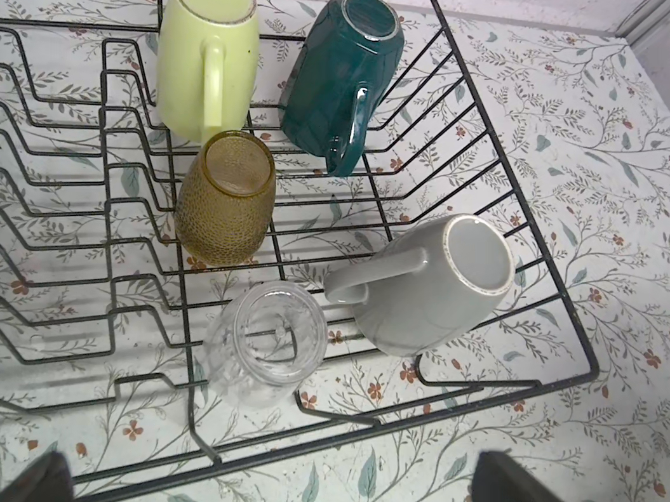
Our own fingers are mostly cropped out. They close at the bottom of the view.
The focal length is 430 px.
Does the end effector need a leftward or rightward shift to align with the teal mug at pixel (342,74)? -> Easy: right.
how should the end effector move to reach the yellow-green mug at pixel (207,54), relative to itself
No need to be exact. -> Shift 4 centimeters to the left, 6 centimeters up and 25 centimeters forward.
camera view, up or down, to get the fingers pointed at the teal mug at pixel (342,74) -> Looks like up.
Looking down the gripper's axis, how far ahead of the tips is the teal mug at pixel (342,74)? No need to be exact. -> Something like 28 centimeters.
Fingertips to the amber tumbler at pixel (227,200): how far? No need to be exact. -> Around 19 centimeters, I'd say.
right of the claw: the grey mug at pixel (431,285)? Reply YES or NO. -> YES
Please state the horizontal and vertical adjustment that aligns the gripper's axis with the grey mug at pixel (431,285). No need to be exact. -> The sideways and vertical offset from the gripper's axis to the grey mug at pixel (431,285) is 10 centimeters to the right and 6 centimeters down.
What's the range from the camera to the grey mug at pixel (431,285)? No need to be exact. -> The grey mug at pixel (431,285) sits about 27 centimeters away.
